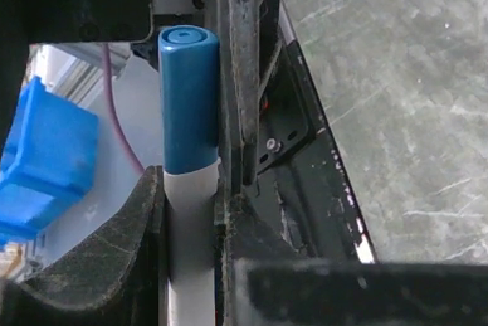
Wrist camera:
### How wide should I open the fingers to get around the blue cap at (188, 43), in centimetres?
1.2 centimetres

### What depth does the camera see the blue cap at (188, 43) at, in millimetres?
107 millimetres

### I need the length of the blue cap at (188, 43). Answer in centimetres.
3.0 centimetres

